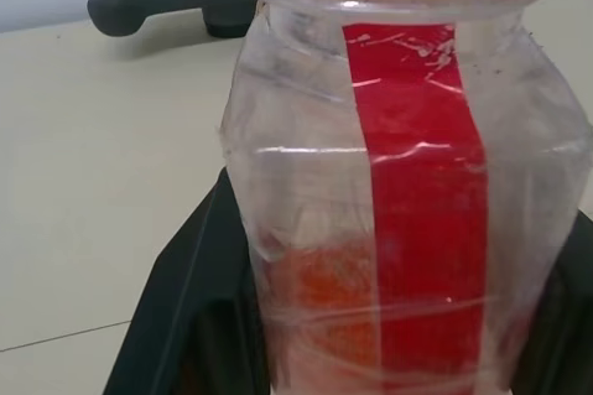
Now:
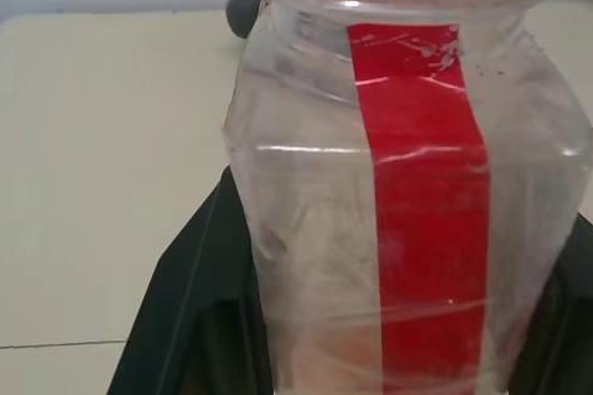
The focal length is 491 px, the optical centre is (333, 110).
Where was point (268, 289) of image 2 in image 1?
moved
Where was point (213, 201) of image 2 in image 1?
on the gripper
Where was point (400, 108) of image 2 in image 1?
moved
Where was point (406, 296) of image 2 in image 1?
on the gripper
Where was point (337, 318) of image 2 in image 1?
moved
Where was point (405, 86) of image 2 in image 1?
moved
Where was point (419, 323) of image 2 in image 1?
on the gripper
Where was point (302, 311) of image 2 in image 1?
moved
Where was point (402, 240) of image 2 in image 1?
on the gripper
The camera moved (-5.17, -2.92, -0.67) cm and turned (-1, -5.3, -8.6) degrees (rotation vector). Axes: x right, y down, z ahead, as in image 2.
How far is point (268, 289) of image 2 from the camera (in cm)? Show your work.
Match in image 1: it moved, so can't triangulate
Depth ≈ 6.6 cm
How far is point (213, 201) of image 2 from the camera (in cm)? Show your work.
Match in image 1: it moves with the camera, so can't triangulate
Depth ≈ 7.5 cm
